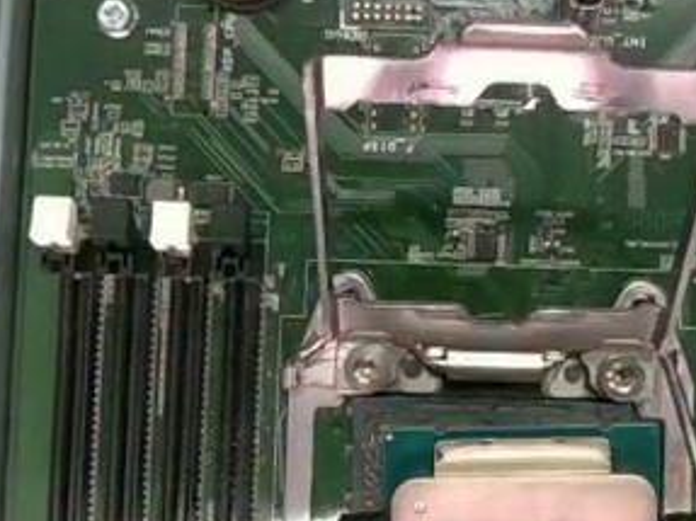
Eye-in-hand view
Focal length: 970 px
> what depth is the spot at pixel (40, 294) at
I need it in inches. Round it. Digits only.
7
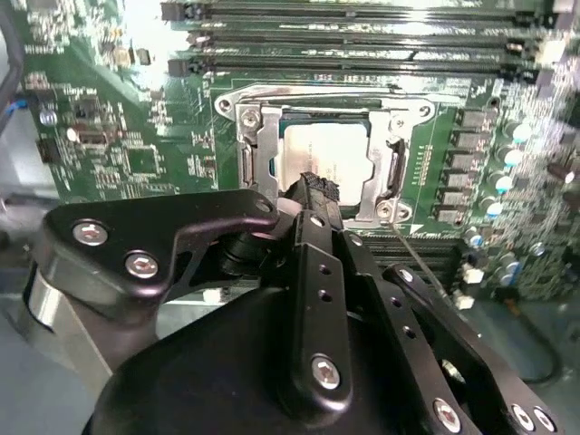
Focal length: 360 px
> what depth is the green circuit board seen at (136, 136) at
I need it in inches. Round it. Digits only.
7
